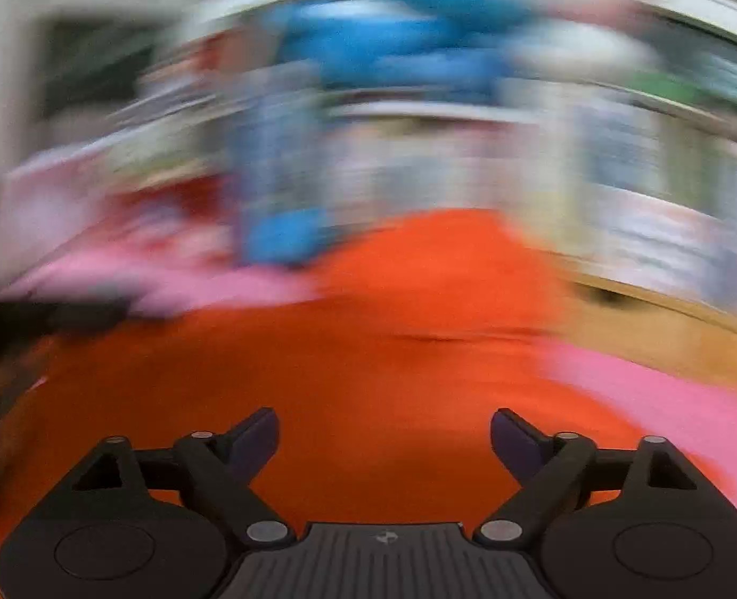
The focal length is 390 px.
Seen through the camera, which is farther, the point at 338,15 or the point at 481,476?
the point at 338,15

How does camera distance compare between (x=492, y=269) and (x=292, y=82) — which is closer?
(x=492, y=269)

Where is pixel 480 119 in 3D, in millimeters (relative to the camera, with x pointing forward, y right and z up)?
(377, 114, 190)

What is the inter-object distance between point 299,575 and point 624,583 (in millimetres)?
46

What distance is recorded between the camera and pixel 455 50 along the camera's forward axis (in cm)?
38.8

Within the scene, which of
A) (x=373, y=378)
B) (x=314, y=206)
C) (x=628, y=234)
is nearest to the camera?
(x=373, y=378)

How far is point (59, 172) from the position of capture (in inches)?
21.38

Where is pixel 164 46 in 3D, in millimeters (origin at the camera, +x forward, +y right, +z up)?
(679, -461, 573)

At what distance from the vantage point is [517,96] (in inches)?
15.54

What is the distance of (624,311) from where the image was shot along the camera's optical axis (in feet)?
1.124

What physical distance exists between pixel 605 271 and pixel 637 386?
12.0 centimetres

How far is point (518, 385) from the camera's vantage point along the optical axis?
0.873 feet

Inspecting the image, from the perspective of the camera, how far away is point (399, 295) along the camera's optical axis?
1.274ft

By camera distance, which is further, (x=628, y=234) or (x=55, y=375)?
(x=628, y=234)

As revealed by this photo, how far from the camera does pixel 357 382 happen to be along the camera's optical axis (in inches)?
10.53

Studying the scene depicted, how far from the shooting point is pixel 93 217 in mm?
634

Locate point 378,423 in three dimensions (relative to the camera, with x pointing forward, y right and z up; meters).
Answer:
(0.235, 0.006, -0.075)

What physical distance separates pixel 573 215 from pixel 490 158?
0.380 feet

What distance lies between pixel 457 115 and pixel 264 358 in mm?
314

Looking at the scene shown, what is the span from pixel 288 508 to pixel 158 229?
55.3 cm

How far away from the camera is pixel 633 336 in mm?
343

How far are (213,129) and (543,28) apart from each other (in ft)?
1.481

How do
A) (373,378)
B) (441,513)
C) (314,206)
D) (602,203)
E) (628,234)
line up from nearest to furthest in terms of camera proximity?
(441,513) < (373,378) < (628,234) < (602,203) < (314,206)
